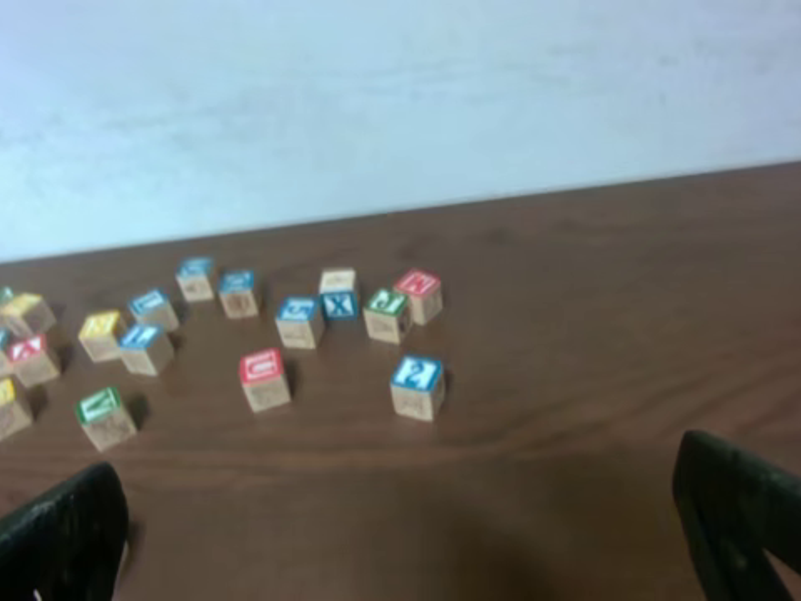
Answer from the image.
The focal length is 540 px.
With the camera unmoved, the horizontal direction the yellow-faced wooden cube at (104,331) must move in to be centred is right.
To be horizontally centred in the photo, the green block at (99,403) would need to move right.
